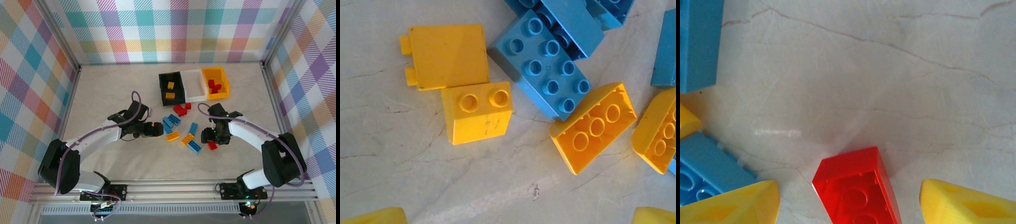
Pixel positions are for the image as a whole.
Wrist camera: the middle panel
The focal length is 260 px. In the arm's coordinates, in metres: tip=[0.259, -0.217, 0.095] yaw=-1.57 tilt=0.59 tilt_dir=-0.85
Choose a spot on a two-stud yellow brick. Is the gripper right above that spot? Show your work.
Two-stud yellow brick: pixel (478, 114)
Where the gripper would land: (462, 170)
Offset right in the image ~ 0.001 m
Offset up in the image ~ 0.036 m
Image right, in the arm's axes = (cos(yaw), sin(yaw)) = (cos(-1.57), sin(-1.57)) = (0.001, -1.000)
Image up, in the arm's axes = (-sin(yaw), cos(yaw)) = (1.000, 0.001)
Move = offset right * image right + offset up * image up = 0.001 * (0.001, -1.000) + 0.036 * (1.000, 0.001) = (0.036, -0.001) m
Target = tip + move = (0.259, -0.217) + (0.036, -0.001) = (0.295, -0.218) m
Length of the move = sqrt(0.036**2 + (-0.001)**2) = 0.036 m
Lined up (within 0.02 m)? 0.036 >= 0.02, so no
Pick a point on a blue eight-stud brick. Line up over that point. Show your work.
Blue eight-stud brick: pixel (542, 63)
Where the gripper would land: (462, 170)
Offset right in the image ~ 0.043 m
Offset up in the image ~ 0.064 m
Image right, in the arm's axes = (cos(yaw), sin(yaw)) = (cos(-1.57), sin(-1.57)) = (0.001, -1.000)
Image up, in the arm's axes = (-sin(yaw), cos(yaw)) = (1.000, 0.001)
Move = offset right * image right + offset up * image up = 0.043 * (0.001, -1.000) + 0.064 * (1.000, 0.001) = (0.064, -0.043) m
Target = tip + move = (0.259, -0.217) + (0.064, -0.043) = (0.323, -0.260) m
Length of the move = sqrt(0.064**2 + (-0.043)**2) = 0.077 m
Lined up already (within 0.02 m)? 0.077 >= 0.02, so no
